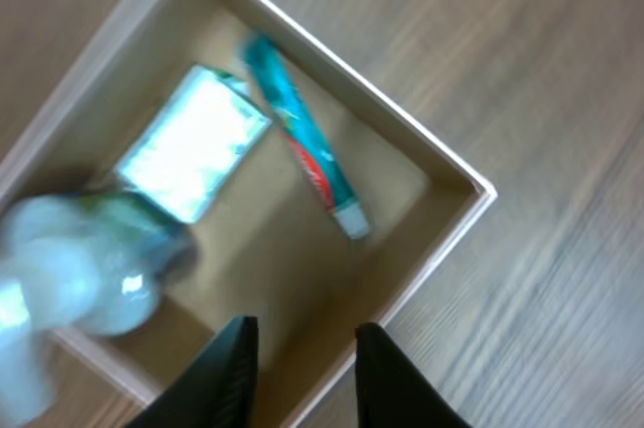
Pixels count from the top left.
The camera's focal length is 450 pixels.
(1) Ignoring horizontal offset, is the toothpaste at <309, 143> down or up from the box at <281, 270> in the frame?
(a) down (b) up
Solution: (b)
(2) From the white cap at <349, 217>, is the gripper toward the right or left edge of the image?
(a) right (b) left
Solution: (b)
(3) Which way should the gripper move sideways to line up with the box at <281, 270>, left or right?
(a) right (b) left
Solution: (b)
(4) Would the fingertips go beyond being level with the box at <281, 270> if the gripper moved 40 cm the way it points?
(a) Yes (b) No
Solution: (a)
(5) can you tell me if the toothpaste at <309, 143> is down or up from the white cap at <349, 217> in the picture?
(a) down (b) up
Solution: (b)
